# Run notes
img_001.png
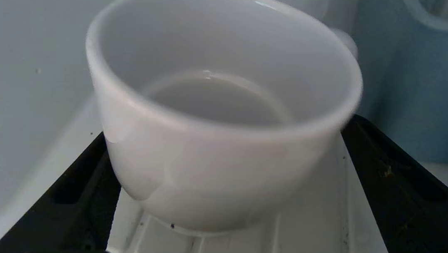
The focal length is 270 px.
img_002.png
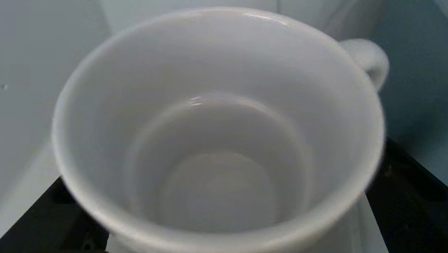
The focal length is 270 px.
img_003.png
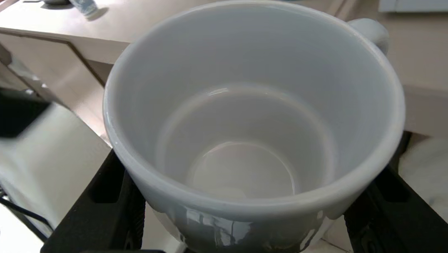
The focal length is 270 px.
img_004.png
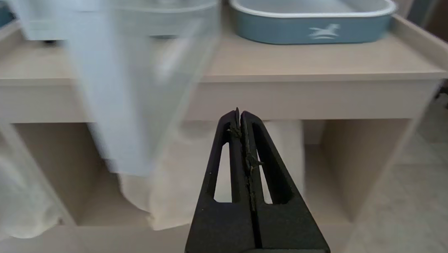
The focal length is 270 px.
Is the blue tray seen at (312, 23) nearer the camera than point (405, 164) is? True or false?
True
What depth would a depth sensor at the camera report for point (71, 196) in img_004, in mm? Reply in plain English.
737 mm, roughly.
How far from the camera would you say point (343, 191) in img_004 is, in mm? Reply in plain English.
841 mm, roughly.
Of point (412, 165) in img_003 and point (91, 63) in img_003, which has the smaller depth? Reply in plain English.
It's point (412, 165) in img_003.
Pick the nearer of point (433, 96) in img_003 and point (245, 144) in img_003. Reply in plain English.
The nearer one is point (245, 144) in img_003.
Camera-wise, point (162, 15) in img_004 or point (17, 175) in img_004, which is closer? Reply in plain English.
The nearer one is point (162, 15) in img_004.
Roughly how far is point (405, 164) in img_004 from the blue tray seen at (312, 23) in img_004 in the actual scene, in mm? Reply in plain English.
About 1321 mm, straight-line.
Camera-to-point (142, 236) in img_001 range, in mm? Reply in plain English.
It's 124 mm away.
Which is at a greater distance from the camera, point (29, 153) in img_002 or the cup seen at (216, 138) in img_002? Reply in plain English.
Point (29, 153) in img_002 is deeper.
